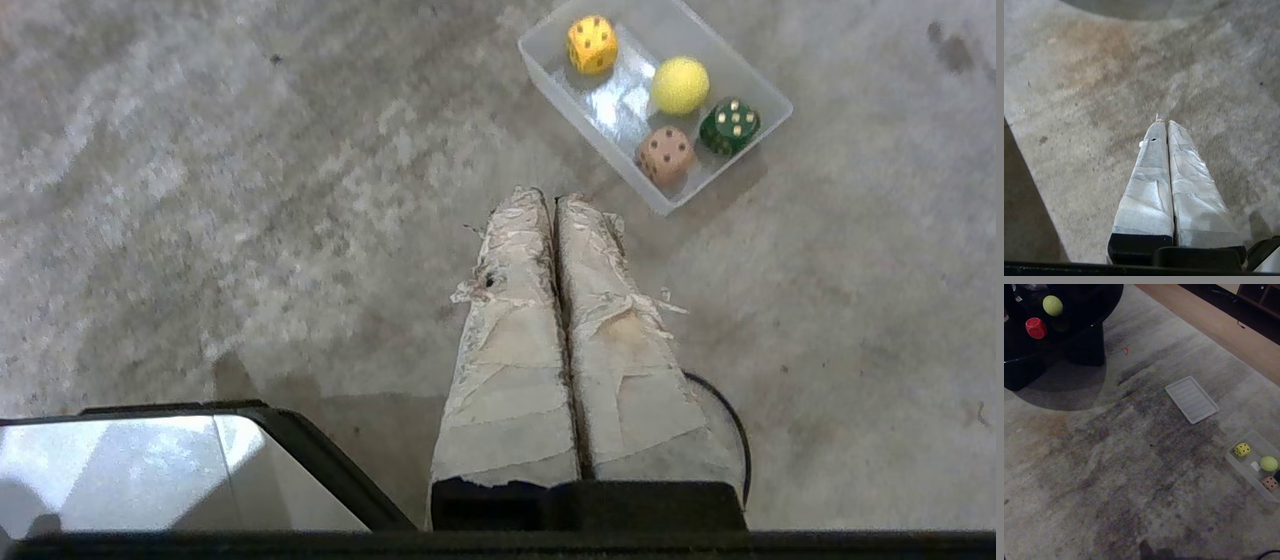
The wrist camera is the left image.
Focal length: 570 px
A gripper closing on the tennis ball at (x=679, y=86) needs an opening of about 6 cm.
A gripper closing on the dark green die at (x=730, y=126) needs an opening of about 6 cm.
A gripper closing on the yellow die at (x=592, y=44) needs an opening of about 6 cm.
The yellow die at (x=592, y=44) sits 67 cm from the camera.
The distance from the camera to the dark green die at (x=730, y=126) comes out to 63 cm.
